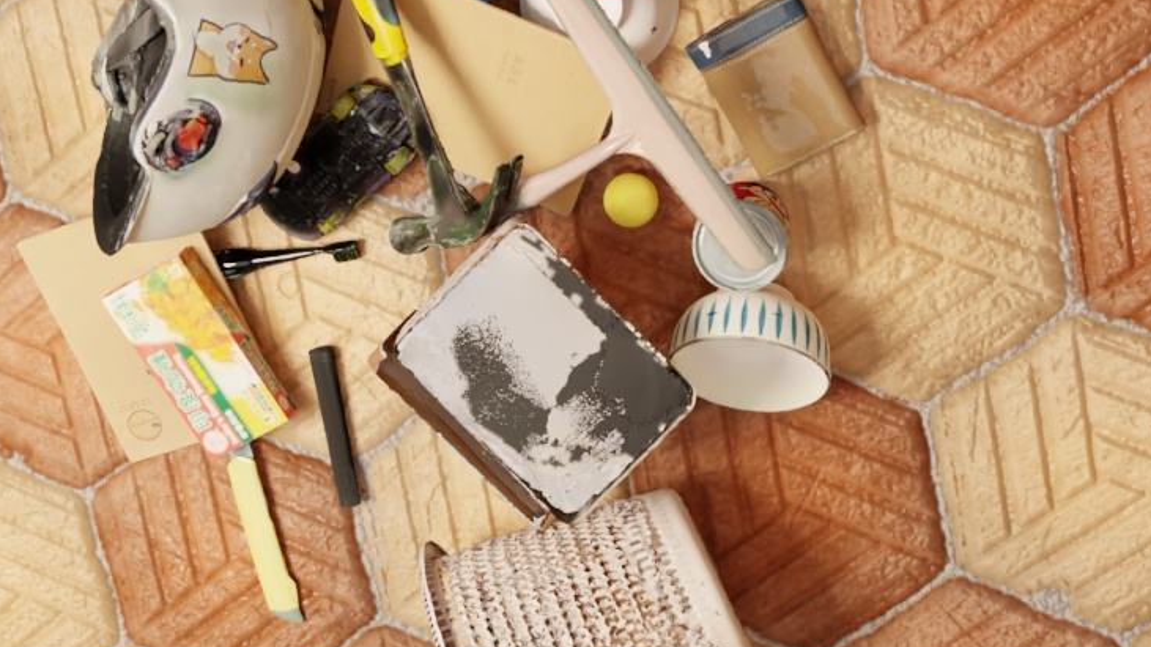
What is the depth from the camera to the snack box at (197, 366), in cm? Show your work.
Edges: (146, 272), (258, 436)
True span across the line of sight ≈ 15.5 cm
Span in pixels = √((258 - 146)² + (436 - 272)²) = 199 px
Focal length ≈ 1440 px
Depth = focal length · true span / span in pixels = 1440 · 15.5 / 199 = 112.2 cm
